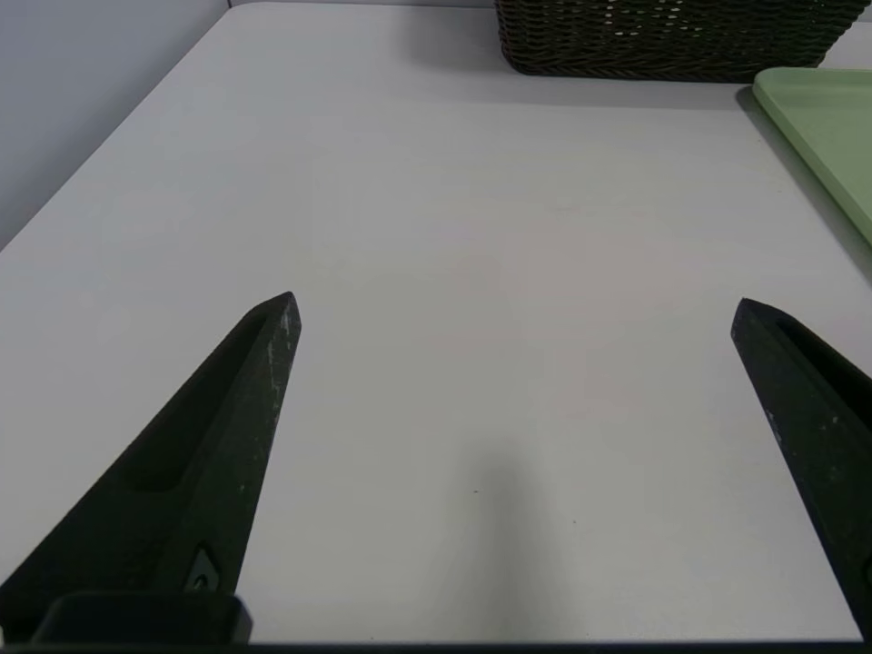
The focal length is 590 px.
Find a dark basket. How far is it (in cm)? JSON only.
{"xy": [640, 39], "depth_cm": 41.1}
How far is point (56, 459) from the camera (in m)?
0.199
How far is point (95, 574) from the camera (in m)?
0.061
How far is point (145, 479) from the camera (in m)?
0.073
